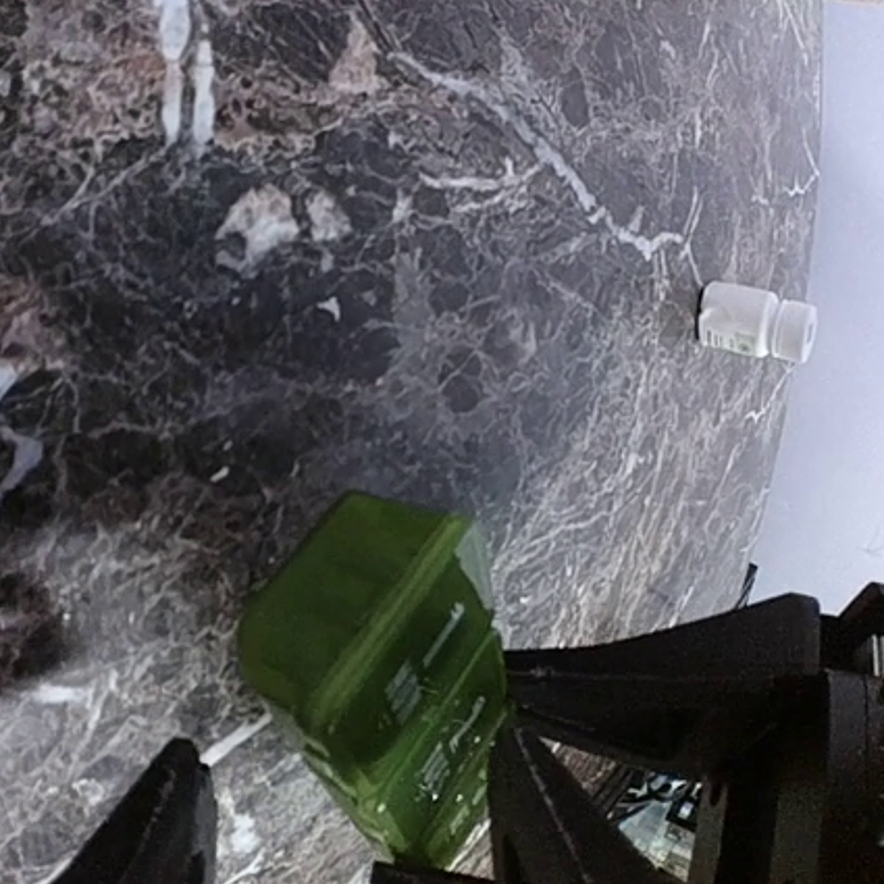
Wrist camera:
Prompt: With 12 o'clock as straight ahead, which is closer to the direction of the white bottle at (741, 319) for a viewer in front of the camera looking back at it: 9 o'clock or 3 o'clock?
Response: 9 o'clock

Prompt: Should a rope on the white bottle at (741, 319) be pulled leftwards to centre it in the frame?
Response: yes

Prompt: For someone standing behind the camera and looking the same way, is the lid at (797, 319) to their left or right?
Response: right

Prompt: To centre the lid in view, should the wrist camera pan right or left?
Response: right

